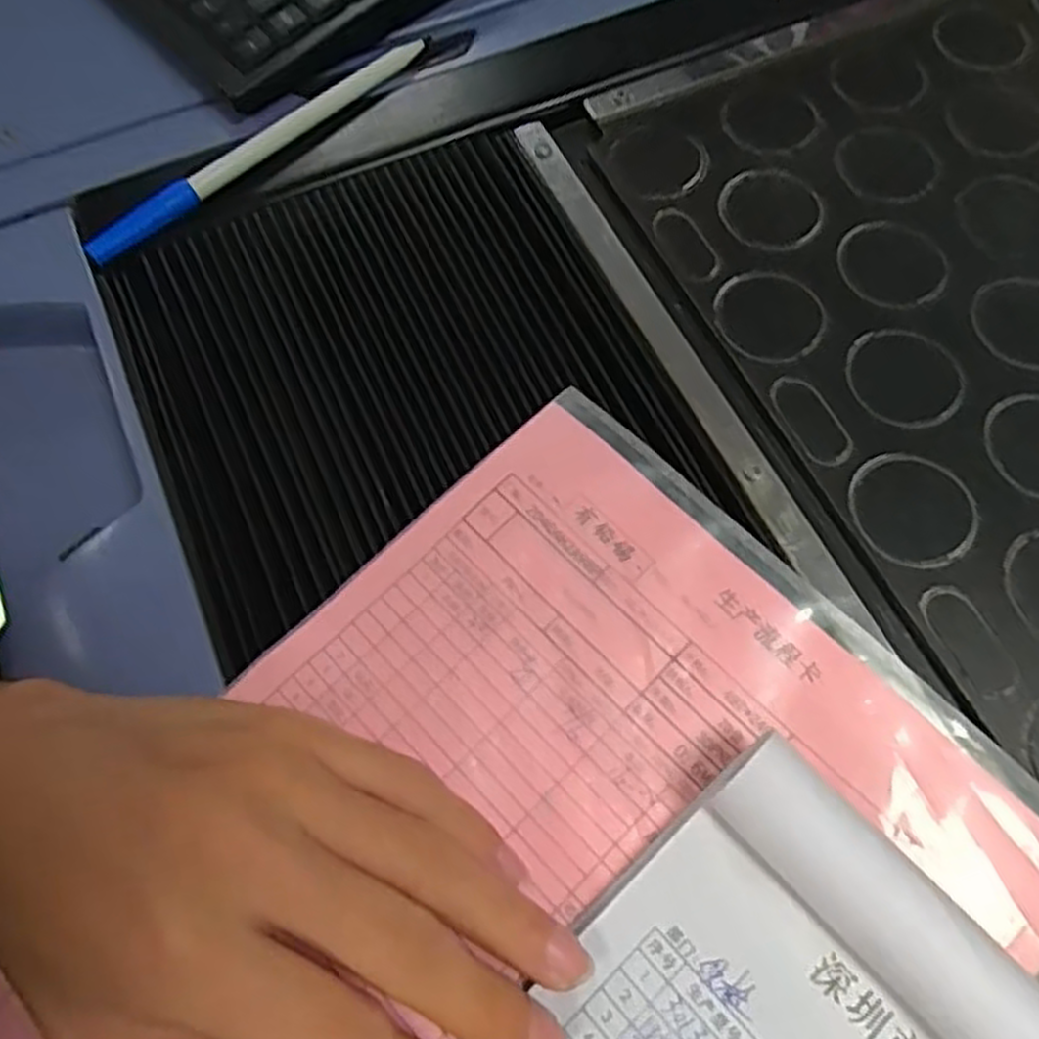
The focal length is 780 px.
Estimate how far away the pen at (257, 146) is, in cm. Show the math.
Opposite edges: (87, 258), (424, 42)
Real size across the line of sight ≈ 16.6 cm
Apparent size = sqrt((424 - 87)^2 + (258 - 42)^2) = 400 px
Depth = focal length * real size / apparent size = 780 * 16.6 / 400 = 32.4 cm
